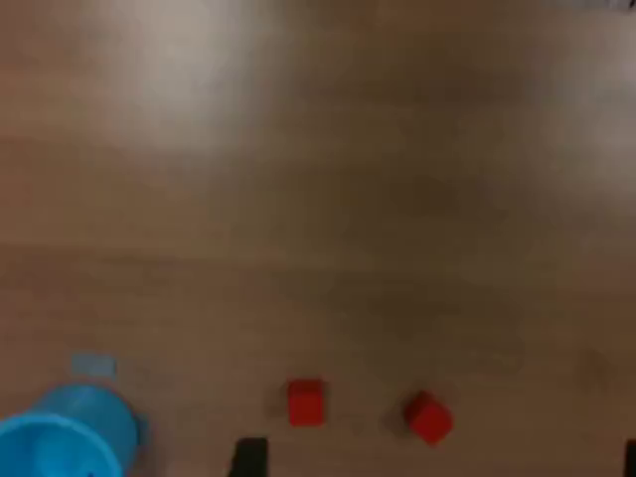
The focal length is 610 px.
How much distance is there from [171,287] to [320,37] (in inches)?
8.24

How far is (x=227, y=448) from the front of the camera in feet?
1.543

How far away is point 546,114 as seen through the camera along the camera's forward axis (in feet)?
1.443

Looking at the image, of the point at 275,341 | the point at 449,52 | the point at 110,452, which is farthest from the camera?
the point at 275,341

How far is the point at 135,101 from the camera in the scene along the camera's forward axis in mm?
427

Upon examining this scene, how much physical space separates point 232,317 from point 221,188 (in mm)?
97

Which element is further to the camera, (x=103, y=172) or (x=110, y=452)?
(x=103, y=172)

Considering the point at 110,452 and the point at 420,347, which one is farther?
the point at 420,347

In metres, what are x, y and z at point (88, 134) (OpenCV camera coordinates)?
(-0.160, -0.074, 0.429)

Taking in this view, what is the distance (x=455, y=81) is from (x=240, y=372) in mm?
265

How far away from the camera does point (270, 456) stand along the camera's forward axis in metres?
0.473

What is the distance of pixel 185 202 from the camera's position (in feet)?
1.442

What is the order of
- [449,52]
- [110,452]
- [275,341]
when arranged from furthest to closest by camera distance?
[275,341], [449,52], [110,452]

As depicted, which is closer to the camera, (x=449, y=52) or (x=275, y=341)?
(x=449, y=52)

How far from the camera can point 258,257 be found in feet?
1.468

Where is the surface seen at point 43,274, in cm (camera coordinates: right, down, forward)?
(-19.8, 2.5, 44.4)

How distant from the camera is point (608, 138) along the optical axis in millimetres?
444

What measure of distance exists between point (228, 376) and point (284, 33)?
0.832 ft

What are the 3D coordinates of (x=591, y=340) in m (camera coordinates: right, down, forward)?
(0.209, 0.076, 0.468)

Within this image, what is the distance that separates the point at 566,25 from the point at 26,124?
1.260ft

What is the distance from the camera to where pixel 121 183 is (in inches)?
17.15

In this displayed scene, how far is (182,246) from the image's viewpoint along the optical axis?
0.444 m

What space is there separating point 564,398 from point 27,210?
425 millimetres
